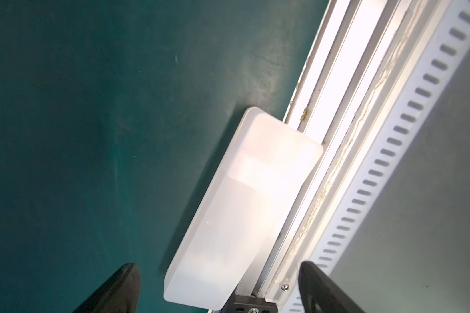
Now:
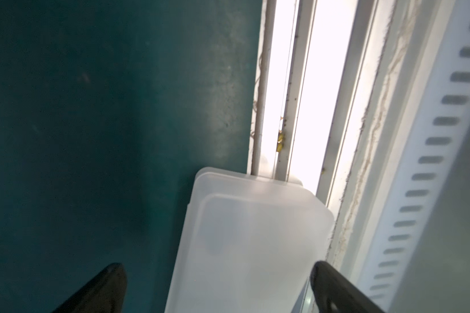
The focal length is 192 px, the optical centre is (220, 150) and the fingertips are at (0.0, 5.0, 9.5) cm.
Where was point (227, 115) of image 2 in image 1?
[281, 85]
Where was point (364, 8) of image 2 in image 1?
[370, 48]
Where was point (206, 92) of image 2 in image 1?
[274, 67]
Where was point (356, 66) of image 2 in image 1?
[358, 80]
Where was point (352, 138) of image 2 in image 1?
[346, 124]
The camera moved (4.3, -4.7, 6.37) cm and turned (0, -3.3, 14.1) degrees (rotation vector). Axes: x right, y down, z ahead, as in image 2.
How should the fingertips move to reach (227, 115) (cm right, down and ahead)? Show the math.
Match in image 1: (281, 85)
Lens distortion: small
With the camera's turn undone = (281, 85) rotated by (0, 3.3, -14.1) degrees = (275, 69)
Shift in x = 275 - 227 = 48 px
Pixels from centre = 275 - 220 = 55 px
Depth = (focal length * move right - pixels from centre * move ahead) / shift = (192 * 4.3 - 55 * 6.37) / 48 = (825.6 - 350.35) / 48 = 475.25 / 48 = 9.9 cm
Right of the camera = (x - centre x) * depth / focal length = (227 - 220) * 9.9 / 192 = 0.4 cm
Down from the camera = (y - centre y) * depth / focal length = (115 - 150) * 9.9 / 192 = -1.8 cm
From the fingertips = (right, down, depth) - fingertips = (0.4, -1.8, 9.9) - (0.0, 5.0, 9.5) = (0.4, -6.8, 0.4) cm
Would the fingertips close on that exact spot? no
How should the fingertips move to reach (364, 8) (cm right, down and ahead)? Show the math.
Match in image 1: (370, 48)
Lens distortion: small
With the camera's turn undone = (370, 48) rotated by (0, 3.3, -14.1) degrees = (357, 7)
Shift in x = 357 - 364 = -7 px, too small to triangulate
Estimated depth ≈ 9.2 cm
Right of the camera ≈ 6.9 cm
Down from the camera ≈ -6.4 cm
From the fingertips = (right, down, depth) - fingertips = (6.9, -6.4, 9.2) - (0.0, 5.0, 9.5) = (6.9, -11.4, -0.3) cm
Would the fingertips close on that exact spot? no
